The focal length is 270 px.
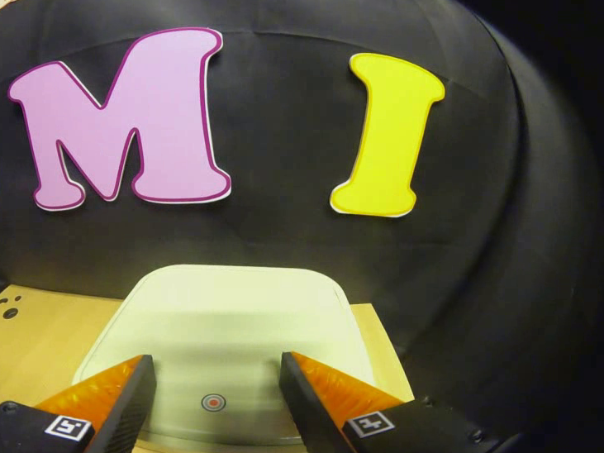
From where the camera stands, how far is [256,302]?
0.734ft

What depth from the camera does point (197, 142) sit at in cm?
32.5

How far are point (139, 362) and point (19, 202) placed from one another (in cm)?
47.4

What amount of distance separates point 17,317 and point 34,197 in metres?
0.427

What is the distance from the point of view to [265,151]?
35.8cm

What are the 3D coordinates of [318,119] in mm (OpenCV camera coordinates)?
(33, -166, 346)

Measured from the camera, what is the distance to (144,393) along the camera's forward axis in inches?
3.55

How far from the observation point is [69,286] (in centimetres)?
45.8

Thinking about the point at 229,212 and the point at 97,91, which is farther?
the point at 229,212

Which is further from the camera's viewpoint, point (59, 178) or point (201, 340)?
point (59, 178)

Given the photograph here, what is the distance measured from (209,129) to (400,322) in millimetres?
703

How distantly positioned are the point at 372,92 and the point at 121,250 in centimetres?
52.1

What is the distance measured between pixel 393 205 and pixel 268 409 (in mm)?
409

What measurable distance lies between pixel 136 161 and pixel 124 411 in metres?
0.360

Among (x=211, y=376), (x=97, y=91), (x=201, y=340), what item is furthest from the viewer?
(x=97, y=91)

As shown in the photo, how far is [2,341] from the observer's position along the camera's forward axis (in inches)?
10.00

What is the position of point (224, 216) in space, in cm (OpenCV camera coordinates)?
(-12.1, -1.8, 40.7)

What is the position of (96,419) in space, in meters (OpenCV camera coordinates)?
(-0.065, 0.079, 0.048)

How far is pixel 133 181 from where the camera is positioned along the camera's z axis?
33.1cm

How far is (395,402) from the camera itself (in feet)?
0.283

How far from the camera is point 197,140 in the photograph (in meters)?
0.324

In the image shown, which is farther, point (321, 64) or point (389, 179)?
point (389, 179)

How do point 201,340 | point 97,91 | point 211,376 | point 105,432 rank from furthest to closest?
point 97,91 > point 201,340 > point 211,376 > point 105,432
